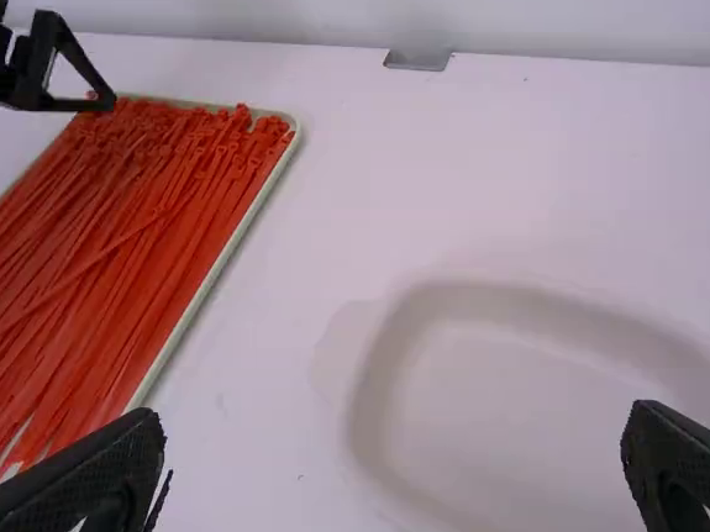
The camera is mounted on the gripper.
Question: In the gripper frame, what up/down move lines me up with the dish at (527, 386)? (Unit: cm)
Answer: Move 12.0 cm down.

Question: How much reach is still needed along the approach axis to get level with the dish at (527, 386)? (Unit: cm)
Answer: 15.0 cm or so.

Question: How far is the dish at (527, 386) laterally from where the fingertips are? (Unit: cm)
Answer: Should be 7.8 cm right.

